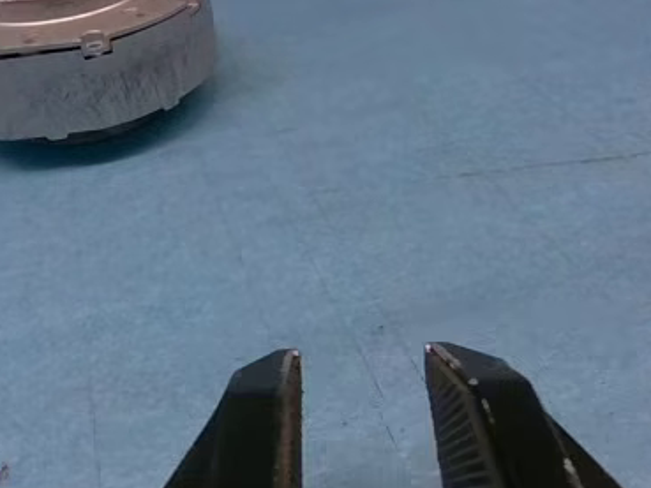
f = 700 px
<question>If I'm looking through this camera, how far away is the surface at <641, 244>?</question>
<answer>Around 16.9 centimetres.</answer>
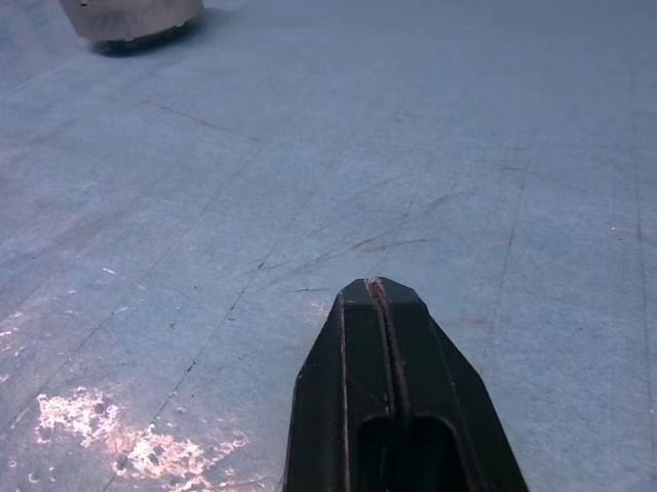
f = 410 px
<question>If I'm looking through this camera, how far away is the surface at <428, 110>?</question>
<answer>Around 19.3 centimetres.</answer>
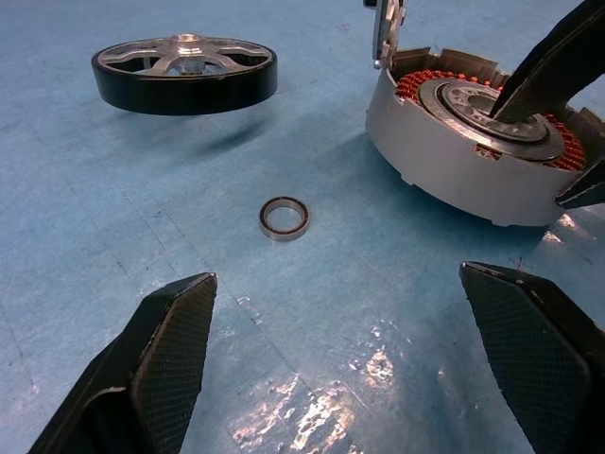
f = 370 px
<question>If I'm looking through this camera, how far away is the surface at <471, 276>?</question>
<answer>Around 10.0 centimetres.</answer>
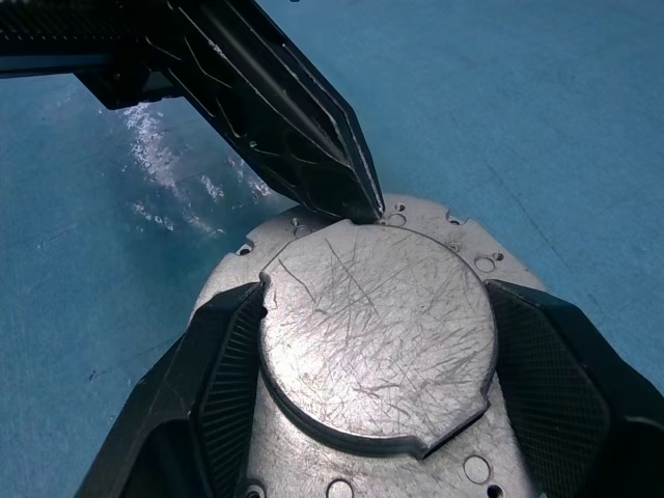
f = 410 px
<question>If I'm looking through this camera, how far away is the surface at <542, 332>?</question>
<answer>Around 7.6 centimetres.</answer>
